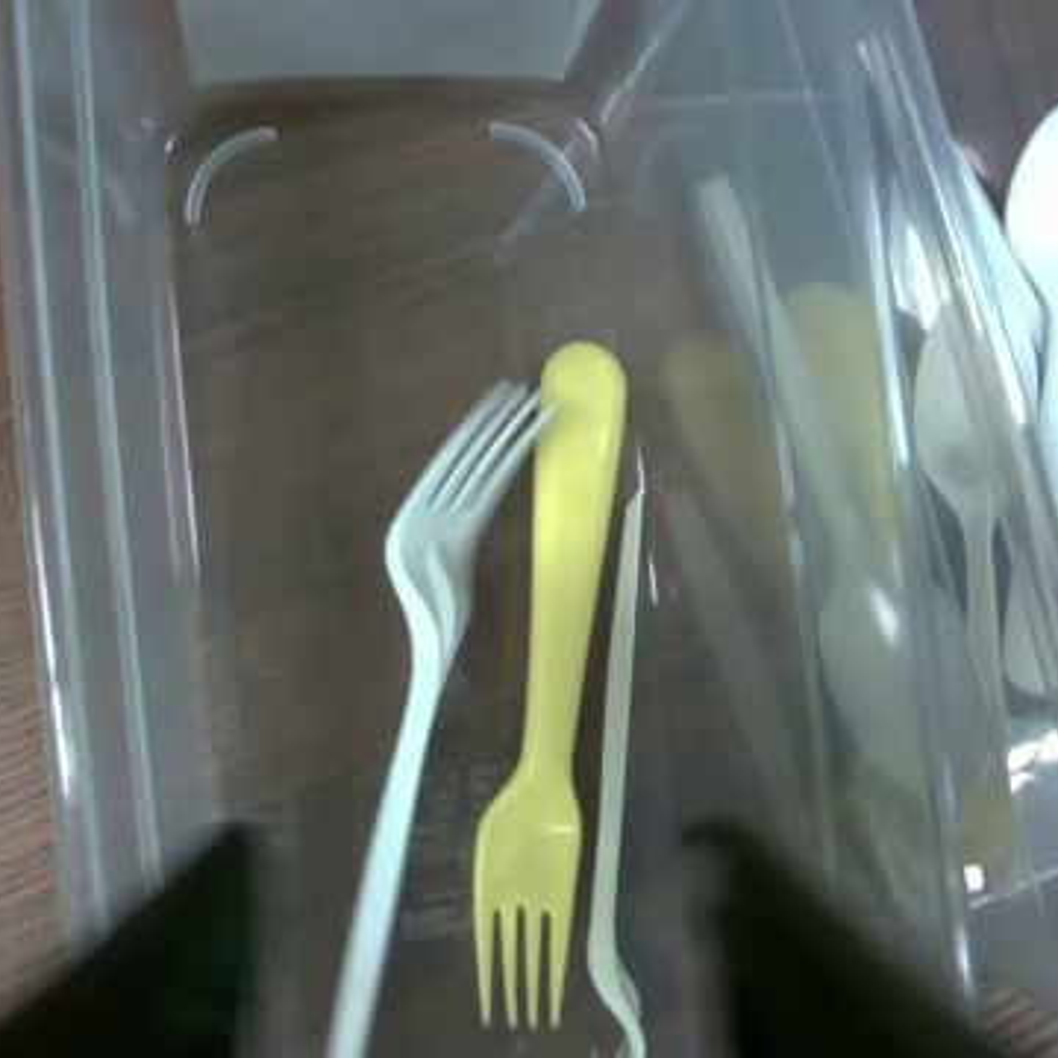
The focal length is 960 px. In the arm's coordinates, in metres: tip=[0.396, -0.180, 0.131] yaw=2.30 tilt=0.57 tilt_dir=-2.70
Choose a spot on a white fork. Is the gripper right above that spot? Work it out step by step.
White fork: pixel (439, 527)
Going straight down, the gripper lands at: (390, 717)
Offset right in the image ≈ 0.011 m
Offset up in the image ≈ 0.047 m
Image right, in the arm's axes = (cos(yaw), sin(yaw)) = (cos(2.30), sin(2.30)) = (-0.666, 0.746)
Image up, in the arm's axes = (-sin(yaw), cos(yaw)) = (-0.746, -0.666)
Move = offset right × image right + offset up × image up = 0.011 × (-0.666, 0.746) + 0.047 × (-0.746, -0.666) = (-0.042, -0.023) m
New position = tip + move = (0.396, -0.180) + (-0.042, -0.023) = (0.354, -0.203) m
Distance to move = √((-0.042)² + (-0.023)²) = 0.048 m
Lined up (within 0.02 m)? 0.048 ≥ 0.02, so no
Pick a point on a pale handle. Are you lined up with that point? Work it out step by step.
Pale handle: pixel (583, 383)
Going straight down, the gripper lands at: (390, 717)
Offset right in the image ≈ 0.046 m
Offset up in the image ≈ 0.083 m
Image right, in the arm's axes = (cos(yaw), sin(yaw)) = (cos(2.30), sin(2.30)) = (-0.666, 0.746)
Image up, in the arm's axes = (-sin(yaw), cos(yaw)) = (-0.746, -0.666)
Move = offset right × image right + offset up × image up = 0.046 × (-0.666, 0.746) + 0.083 × (-0.746, -0.666) = (-0.093, -0.021) m
New position = tip + move = (0.396, -0.180) + (-0.093, -0.021) = (0.303, -0.201) m
Distance to move = √((-0.093)² + (-0.021)²) = 0.095 m
Lined up (within 0.02 m)? 0.095 ≥ 0.02, so no
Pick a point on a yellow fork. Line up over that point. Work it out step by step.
Yellow fork: pixel (530, 824)
Going straight down, the gripper lands at: (390, 717)
Offset right in the image ≈ 0.035 m
Offset up in the image ≈ -0.026 m
Image right, in the arm's axes = (cos(yaw), sin(yaw)) = (cos(2.30), sin(2.30)) = (-0.666, 0.746)
Image up, in the arm's axes = (-sin(yaw), cos(yaw)) = (-0.746, -0.666)
Move = offset right × image right + offset up × image up = 0.035 × (-0.666, 0.746) + (-0.026) × (-0.746, -0.666) = (-0.004, 0.043) m
New position = tip + move = (0.396, -0.180) + (-0.004, 0.043) = (0.392, -0.137) m
Distance to move = √((-0.004)² + 0.043²) = 0.043 m
Already lined up (within 0.02 m)? 0.043 ≥ 0.02, so no
